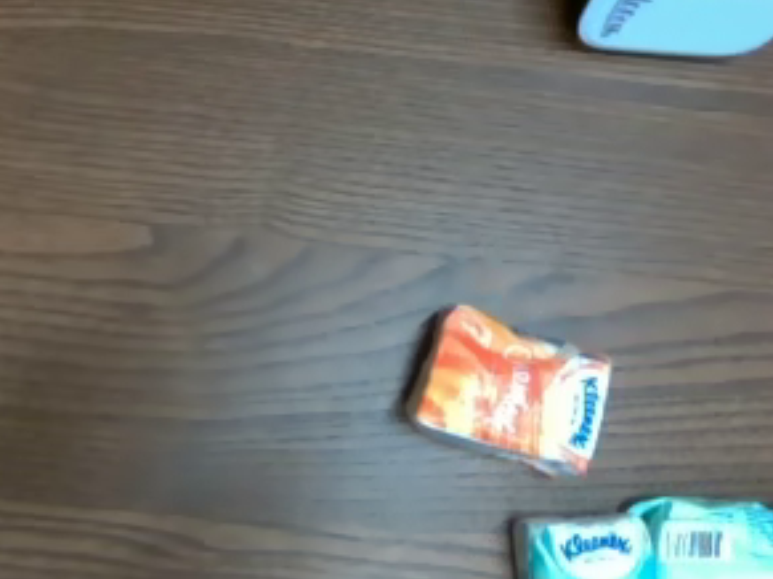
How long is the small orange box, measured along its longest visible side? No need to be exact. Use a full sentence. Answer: The length of the small orange box is about 7 cm.
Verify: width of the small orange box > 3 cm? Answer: yes
